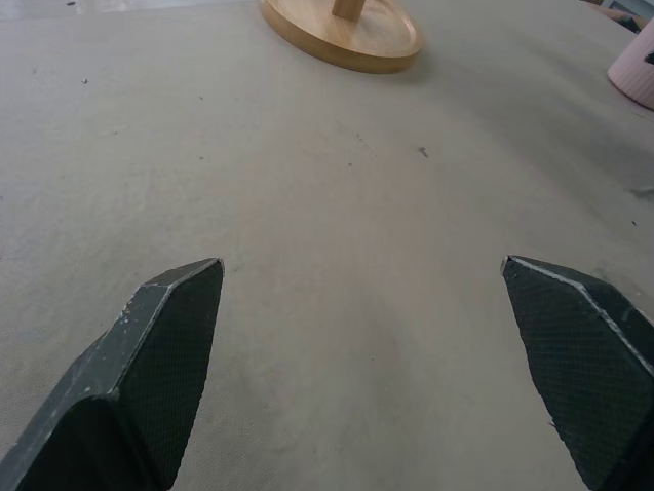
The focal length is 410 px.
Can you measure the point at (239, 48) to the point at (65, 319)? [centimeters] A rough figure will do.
18 cm
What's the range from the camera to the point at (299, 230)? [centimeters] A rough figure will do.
16 cm
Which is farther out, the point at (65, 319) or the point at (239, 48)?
The point at (239, 48)
